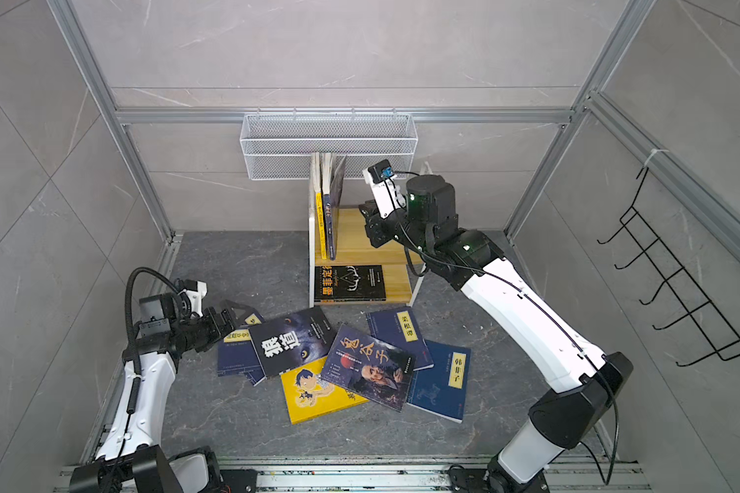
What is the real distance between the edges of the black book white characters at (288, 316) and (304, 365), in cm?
13.9
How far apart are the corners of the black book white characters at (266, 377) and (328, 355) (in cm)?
16.3
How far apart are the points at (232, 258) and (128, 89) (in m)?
0.53
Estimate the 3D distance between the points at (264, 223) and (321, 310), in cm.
41.1
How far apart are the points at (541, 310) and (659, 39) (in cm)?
72.1
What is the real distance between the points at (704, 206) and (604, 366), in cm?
42.7
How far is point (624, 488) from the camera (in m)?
0.76
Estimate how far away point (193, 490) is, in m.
0.58
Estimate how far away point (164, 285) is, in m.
1.11
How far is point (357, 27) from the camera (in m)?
0.80
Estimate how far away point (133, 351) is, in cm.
57.4
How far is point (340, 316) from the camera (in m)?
1.03
